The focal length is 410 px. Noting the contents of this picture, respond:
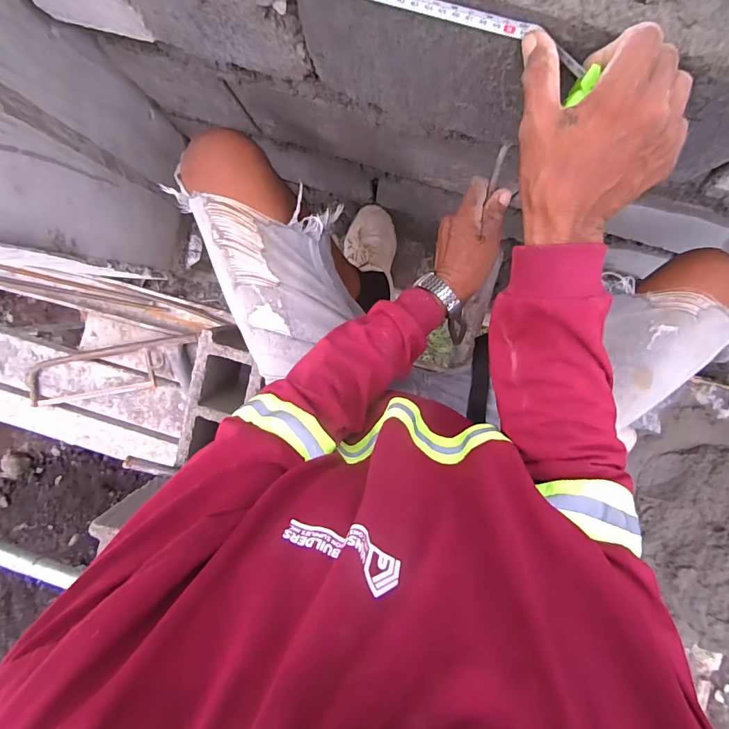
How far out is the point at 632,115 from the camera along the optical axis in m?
0.253

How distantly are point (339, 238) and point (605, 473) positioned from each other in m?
0.756

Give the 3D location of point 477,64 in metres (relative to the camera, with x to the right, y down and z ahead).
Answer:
(0.095, -0.252, 0.342)

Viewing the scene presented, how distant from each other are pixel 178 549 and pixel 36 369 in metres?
0.996

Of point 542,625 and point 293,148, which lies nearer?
point 542,625

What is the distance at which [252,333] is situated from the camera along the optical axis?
0.536m

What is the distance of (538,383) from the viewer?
1.125 ft

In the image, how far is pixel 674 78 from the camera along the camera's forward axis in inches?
10.52

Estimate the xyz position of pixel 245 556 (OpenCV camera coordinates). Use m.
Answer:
(-0.064, 0.103, 0.218)

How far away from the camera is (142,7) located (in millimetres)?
399

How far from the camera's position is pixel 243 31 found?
39.4cm

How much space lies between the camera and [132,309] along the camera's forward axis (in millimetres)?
975

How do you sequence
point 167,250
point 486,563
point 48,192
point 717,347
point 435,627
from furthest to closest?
point 167,250
point 48,192
point 717,347
point 486,563
point 435,627

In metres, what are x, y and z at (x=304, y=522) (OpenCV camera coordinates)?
(-0.037, 0.098, 0.252)

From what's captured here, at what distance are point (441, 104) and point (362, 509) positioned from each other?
400 mm

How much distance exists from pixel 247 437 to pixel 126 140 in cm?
63.3

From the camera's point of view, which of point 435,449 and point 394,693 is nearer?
point 394,693

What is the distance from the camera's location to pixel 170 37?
44.2 cm

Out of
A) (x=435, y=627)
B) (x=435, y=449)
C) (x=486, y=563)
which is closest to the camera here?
(x=435, y=627)

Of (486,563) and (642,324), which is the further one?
(642,324)

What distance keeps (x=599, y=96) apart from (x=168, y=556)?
365 millimetres

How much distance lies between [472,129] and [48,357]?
3.356 ft

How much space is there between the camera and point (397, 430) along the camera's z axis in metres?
0.373
